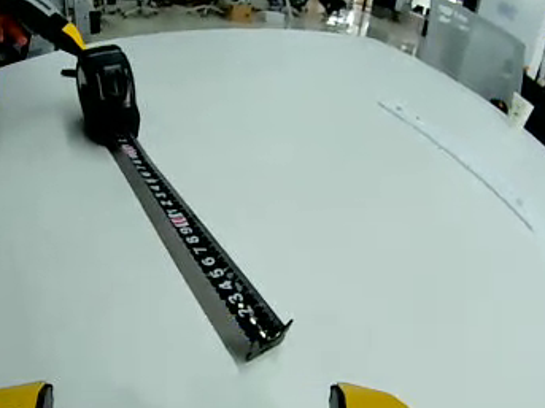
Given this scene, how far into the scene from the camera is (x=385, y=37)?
15.516ft

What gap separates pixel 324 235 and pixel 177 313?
0.405 feet

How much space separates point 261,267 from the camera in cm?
21.3

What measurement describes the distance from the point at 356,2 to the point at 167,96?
5.883 metres

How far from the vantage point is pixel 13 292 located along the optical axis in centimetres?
15.2

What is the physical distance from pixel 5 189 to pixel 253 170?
0.215m

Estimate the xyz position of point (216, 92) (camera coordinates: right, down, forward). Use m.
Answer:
(-0.065, -0.141, 0.406)

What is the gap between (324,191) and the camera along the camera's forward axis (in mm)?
291

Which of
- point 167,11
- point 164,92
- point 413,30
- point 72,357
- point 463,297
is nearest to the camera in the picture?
point 72,357

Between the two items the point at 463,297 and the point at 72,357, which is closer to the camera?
the point at 72,357

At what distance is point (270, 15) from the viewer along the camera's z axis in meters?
4.174

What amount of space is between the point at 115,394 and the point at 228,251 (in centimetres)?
11.4

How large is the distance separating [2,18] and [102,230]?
0.287 m

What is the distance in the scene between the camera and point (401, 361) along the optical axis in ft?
0.597

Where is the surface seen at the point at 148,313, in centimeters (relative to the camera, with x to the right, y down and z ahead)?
(-6.7, 6.1, 17.0)

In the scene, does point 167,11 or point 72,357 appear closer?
point 72,357

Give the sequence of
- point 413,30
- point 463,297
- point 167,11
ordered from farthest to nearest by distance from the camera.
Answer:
point 413,30, point 167,11, point 463,297

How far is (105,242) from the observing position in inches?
7.86

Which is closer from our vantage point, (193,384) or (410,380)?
(193,384)

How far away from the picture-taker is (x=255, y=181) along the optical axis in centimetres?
27.9

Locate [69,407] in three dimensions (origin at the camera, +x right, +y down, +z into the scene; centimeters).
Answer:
(-9.2, 9.9, 11.7)

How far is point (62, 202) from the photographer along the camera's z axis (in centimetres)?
21.7

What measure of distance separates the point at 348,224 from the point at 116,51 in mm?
254
